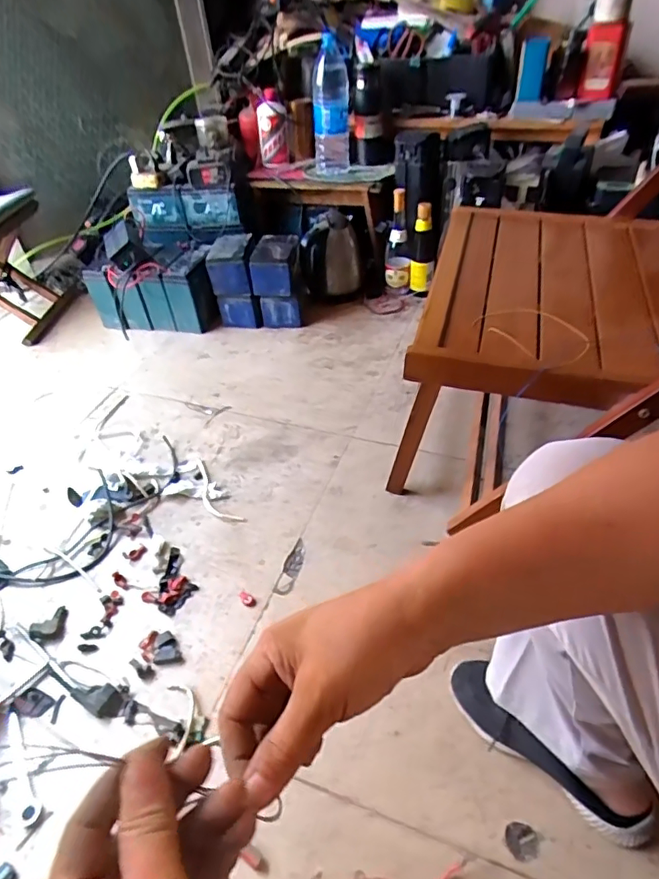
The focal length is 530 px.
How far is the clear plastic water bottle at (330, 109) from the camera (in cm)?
134.7
